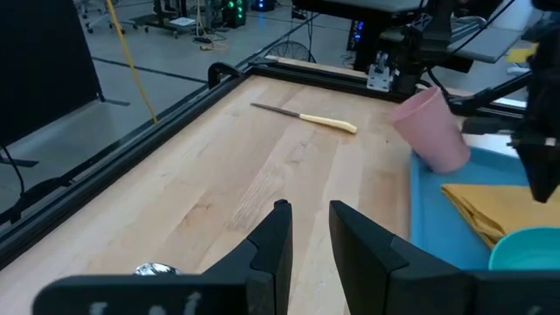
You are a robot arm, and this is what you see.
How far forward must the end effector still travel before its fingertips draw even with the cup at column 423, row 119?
268 millimetres.
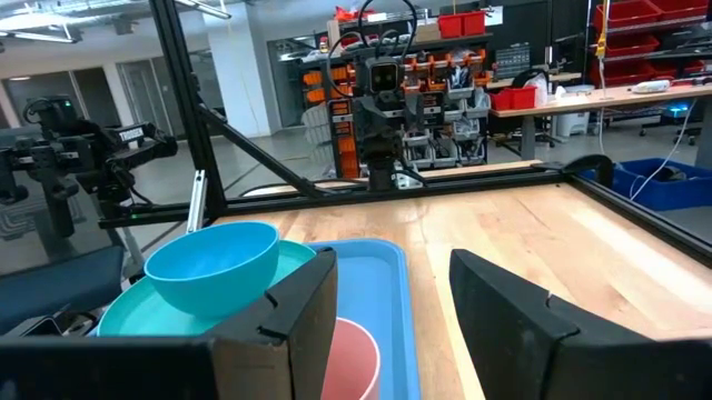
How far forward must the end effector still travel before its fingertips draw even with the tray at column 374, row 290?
278 millimetres.
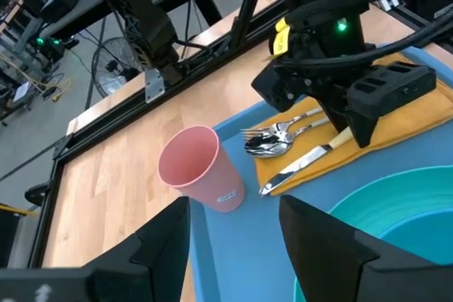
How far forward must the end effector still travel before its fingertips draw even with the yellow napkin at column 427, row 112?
198 millimetres.
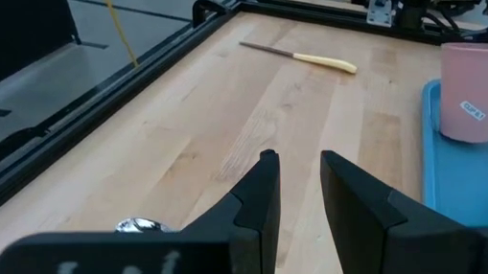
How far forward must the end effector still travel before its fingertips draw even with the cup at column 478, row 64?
230 millimetres.
